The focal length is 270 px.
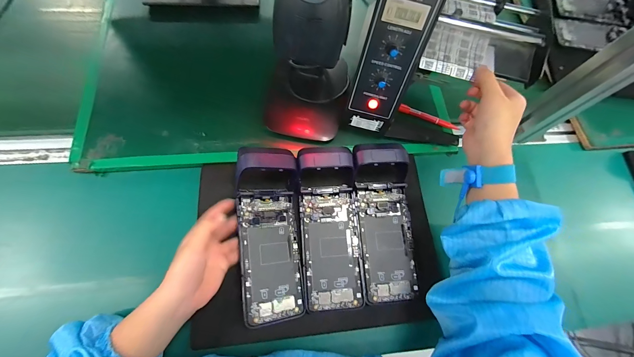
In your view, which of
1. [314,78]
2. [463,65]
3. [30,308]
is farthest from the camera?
[30,308]

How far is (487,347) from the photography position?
0.261 m

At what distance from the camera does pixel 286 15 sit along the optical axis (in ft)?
0.777

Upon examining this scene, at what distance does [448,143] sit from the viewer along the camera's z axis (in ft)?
1.485

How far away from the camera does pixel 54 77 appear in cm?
62.0

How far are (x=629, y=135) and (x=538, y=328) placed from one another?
1.670 ft

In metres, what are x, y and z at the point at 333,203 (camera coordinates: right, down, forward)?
(0.025, 0.036, 0.400)

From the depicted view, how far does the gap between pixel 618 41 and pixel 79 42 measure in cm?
95.9

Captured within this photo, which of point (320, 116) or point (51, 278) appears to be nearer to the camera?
point (320, 116)

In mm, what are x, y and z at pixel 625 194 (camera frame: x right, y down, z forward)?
(569, 29, 500)

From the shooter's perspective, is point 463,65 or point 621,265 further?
point 621,265

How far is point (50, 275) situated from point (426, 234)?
36.30 inches

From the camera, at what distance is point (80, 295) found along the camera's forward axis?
29.69 inches

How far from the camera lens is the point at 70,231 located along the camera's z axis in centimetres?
69.5

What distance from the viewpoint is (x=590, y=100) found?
36.4 centimetres

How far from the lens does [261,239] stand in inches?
14.06

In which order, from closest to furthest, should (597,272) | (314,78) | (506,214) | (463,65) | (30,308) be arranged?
(506,214), (463,65), (314,78), (597,272), (30,308)

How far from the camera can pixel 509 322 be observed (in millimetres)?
246

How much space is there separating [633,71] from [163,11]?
72.2 centimetres

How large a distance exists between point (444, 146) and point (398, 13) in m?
0.237

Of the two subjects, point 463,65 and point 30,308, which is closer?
point 463,65

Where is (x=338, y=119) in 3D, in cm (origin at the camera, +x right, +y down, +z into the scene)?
(3.6, -9.6, 44.1)

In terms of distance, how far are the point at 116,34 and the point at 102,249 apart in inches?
22.95
